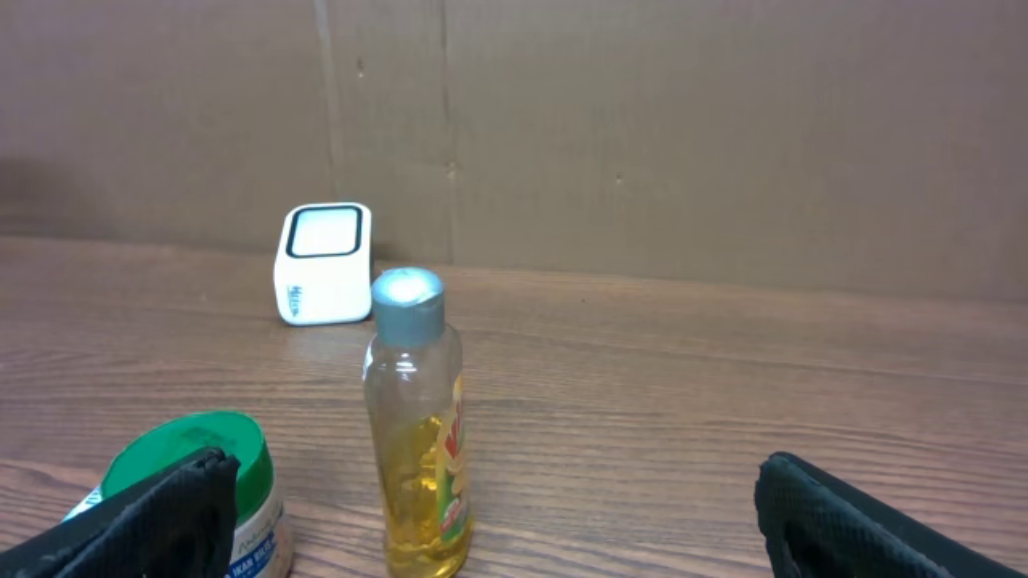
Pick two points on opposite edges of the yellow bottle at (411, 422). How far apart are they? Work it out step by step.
Actual size ≈ 4.1 cm
Opposite edges: (371, 425), (461, 420)
Size in pixels = sqrt((461 - 371)^2 + (425 - 420)^2) = 90 px
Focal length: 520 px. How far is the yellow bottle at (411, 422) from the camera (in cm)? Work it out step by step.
Depth = focal length * actual size / size in pixels = 520 * 4.1 / 90 = 23.7 cm
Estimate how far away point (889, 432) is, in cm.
37.8
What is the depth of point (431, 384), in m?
0.228
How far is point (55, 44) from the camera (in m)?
0.631
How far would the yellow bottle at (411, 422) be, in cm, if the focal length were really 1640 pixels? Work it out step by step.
Depth = focal length * actual size / size in pixels = 1640 * 4.1 / 90 = 74.7 cm
